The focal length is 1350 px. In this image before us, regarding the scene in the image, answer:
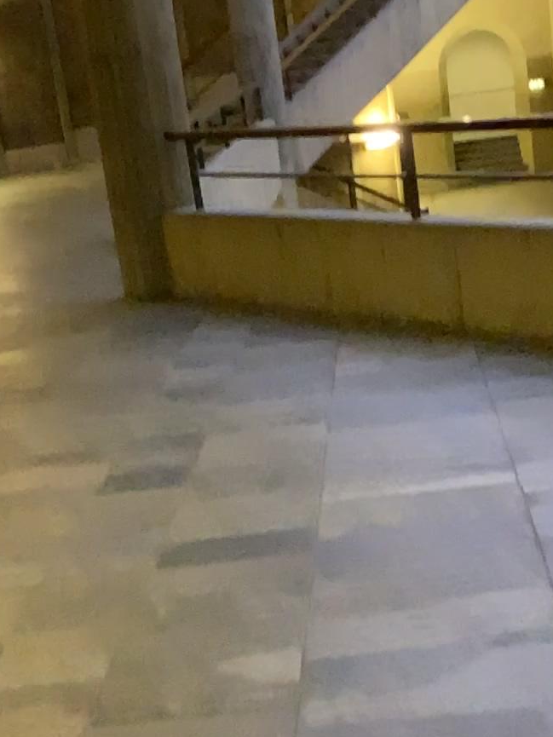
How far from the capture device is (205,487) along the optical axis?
434cm

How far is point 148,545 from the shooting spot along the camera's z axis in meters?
3.91

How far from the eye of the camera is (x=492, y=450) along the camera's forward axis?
14.1ft

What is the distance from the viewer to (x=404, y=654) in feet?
9.87

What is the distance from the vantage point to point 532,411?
4614mm

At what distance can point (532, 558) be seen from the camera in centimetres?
343

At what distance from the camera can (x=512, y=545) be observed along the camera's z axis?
3.53m

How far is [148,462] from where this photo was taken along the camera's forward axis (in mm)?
4686
